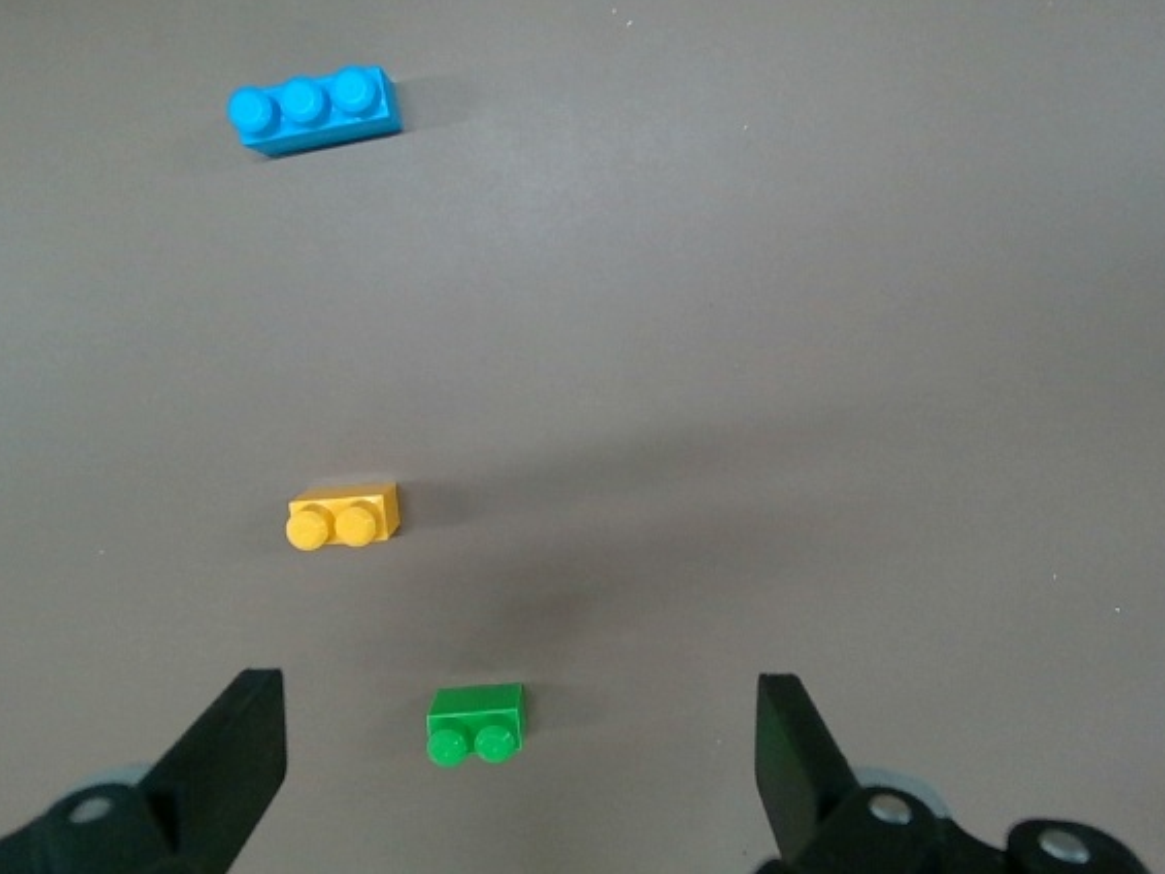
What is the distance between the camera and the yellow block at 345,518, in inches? 19.9 in from the camera.
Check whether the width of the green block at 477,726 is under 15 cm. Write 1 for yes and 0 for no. 1
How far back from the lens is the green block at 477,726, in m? It's about 0.531 m away.
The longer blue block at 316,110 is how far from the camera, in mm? Around 479 mm.
